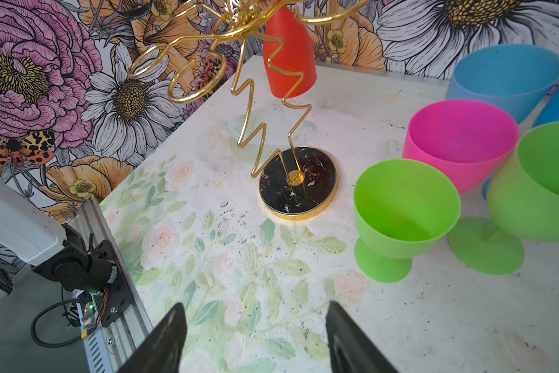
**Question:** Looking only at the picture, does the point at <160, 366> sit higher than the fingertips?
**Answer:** No.

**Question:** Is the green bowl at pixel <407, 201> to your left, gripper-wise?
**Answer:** No.

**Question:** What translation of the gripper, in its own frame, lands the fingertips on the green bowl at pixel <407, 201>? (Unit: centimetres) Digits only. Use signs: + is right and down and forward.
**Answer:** 17.8, 3.6, 15.4

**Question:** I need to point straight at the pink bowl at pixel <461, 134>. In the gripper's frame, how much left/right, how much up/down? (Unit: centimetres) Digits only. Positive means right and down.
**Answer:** 24.1, -2.7

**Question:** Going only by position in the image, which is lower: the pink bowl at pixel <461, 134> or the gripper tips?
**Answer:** The gripper tips.

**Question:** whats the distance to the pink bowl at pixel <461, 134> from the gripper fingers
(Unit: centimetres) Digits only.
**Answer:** 30.6

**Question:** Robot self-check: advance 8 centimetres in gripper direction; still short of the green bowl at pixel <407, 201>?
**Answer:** Yes.

